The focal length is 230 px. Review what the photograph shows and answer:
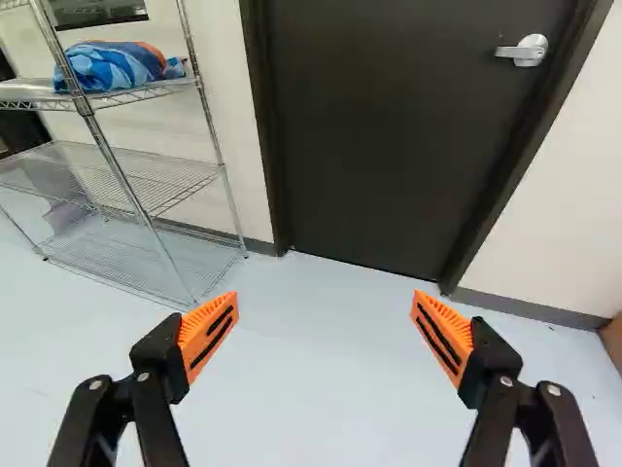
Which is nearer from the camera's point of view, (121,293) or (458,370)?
(458,370)

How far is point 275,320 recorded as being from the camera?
1068 mm

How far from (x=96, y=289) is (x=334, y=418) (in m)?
1.301

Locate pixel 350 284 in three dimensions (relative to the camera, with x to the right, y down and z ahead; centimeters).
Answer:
(16.4, 21.6, 123.8)

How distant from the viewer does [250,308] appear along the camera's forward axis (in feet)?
3.654

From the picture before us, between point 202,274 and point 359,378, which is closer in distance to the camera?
point 359,378

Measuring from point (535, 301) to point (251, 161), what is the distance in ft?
4.937

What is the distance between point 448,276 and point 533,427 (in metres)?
1.210

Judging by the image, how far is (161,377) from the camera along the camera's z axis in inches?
4.19

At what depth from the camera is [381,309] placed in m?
1.125

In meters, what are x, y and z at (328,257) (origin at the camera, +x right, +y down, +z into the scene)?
(0.057, 0.081, 1.402)

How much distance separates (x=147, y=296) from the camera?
113.4cm

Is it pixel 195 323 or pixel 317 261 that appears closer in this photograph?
pixel 195 323

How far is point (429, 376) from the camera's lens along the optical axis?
90.7cm

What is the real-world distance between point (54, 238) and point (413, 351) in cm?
219.7

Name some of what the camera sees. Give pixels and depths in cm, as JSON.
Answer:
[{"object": "door", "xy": [389, 126], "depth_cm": 87.9}]

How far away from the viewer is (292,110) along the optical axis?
94.4 cm

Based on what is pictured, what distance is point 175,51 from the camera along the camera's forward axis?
843 millimetres
